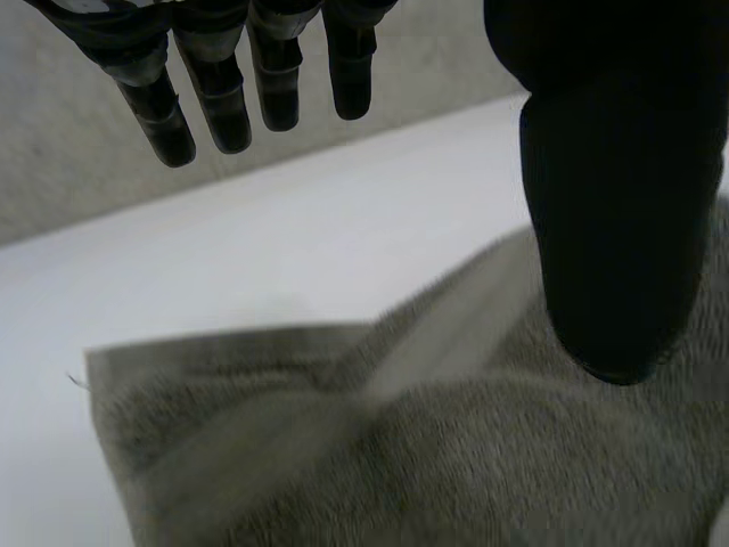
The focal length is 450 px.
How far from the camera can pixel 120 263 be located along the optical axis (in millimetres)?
486

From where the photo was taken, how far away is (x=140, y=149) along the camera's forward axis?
1.981 ft

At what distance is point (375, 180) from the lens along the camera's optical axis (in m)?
0.614

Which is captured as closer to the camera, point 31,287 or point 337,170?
point 31,287

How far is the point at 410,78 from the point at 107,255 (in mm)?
573

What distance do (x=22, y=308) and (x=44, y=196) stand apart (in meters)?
0.204

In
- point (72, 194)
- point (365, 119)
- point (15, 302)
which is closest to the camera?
point (15, 302)

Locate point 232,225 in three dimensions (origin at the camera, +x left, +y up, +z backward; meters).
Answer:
(0.160, 0.063, -0.539)

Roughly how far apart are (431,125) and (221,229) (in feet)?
1.501

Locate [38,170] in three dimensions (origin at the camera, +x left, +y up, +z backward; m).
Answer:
(0.408, 0.133, -0.552)

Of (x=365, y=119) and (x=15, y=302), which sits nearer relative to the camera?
(x=15, y=302)

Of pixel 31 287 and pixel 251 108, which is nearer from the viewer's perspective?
pixel 31 287

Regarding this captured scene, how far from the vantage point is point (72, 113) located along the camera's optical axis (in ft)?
1.806

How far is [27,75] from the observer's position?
0.517 meters

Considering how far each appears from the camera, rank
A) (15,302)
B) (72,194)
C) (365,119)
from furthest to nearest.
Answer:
(365,119)
(72,194)
(15,302)

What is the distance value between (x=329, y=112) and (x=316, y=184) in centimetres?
17.6

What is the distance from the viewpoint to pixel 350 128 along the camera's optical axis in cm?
76.1

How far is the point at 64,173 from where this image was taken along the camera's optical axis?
0.567m

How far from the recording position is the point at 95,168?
0.583 meters

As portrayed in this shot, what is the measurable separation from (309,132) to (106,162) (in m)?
0.298

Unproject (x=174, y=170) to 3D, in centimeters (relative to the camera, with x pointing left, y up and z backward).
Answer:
(27.3, 15.3, -63.7)

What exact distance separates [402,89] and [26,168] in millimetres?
576

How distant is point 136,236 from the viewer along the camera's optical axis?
21.35 inches
